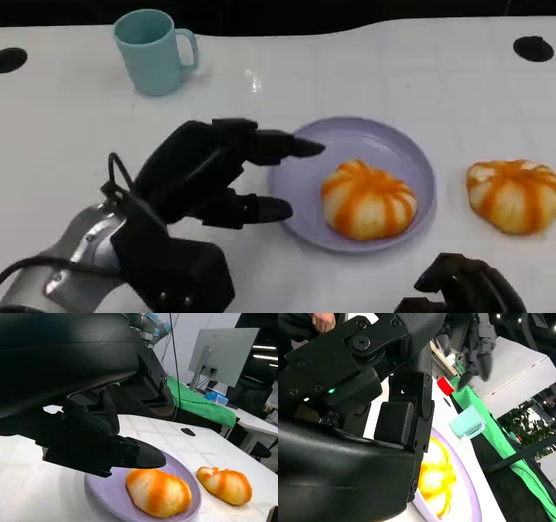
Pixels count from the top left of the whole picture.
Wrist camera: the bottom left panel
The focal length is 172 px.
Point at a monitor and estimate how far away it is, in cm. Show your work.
Position in the image: (222, 355)
Opposite edges: (223, 328), (224, 384)
Apparent span = sqrt((224 - 223)^2 + (384 - 328)^2) = 56 px
Physical span ≈ 38.1 cm
Depth = focal length * physical span / apparent span = 172 * 38.1 / 56 = 117.0 cm
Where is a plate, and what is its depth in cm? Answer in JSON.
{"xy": [107, 491], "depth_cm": 25.4}
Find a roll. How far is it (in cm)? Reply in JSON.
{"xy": [158, 492], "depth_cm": 23.5}
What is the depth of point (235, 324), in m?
1.83
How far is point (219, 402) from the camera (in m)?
1.10
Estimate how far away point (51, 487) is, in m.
0.24
